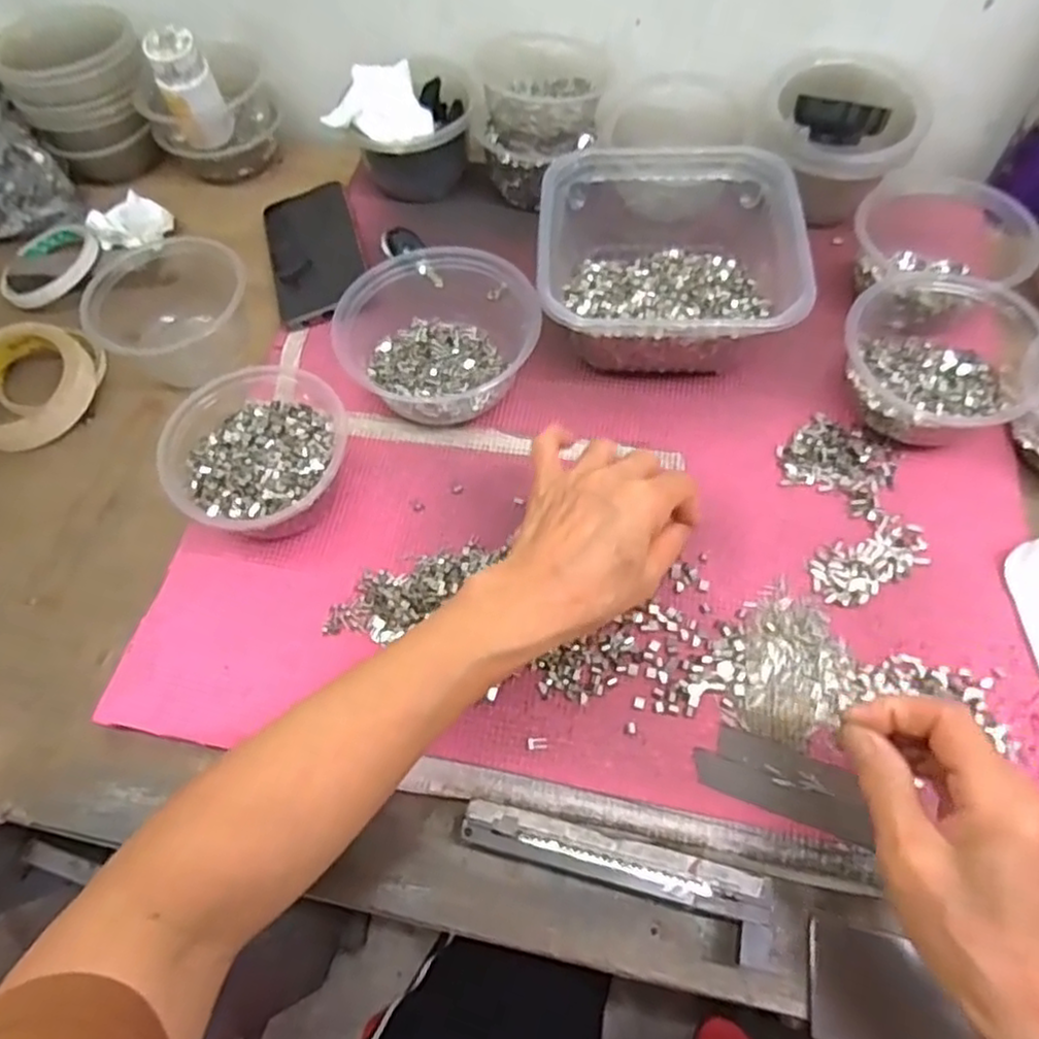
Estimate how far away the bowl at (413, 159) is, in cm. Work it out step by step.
Edges: (371, 178), (471, 83)
Actual size ≈ 11.4 cm
Apparent size = sqrt((471 - 371)^2 + (178 - 83)^2) = 138 px
Focal length ≈ 710 px
Distance = focal length * actual size / apparent size = 710 * 11.4 / 138 = 58.7 cm
